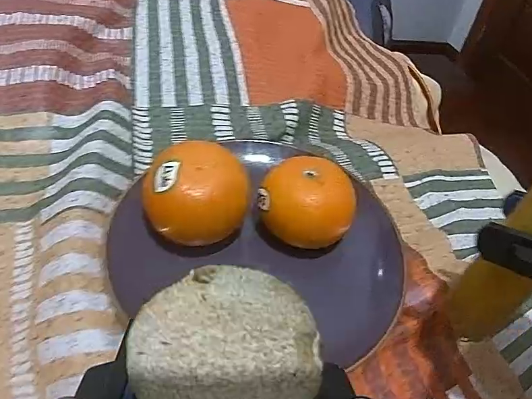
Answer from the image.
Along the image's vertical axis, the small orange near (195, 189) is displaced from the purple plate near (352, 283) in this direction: up.
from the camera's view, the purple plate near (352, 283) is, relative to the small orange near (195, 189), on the right.
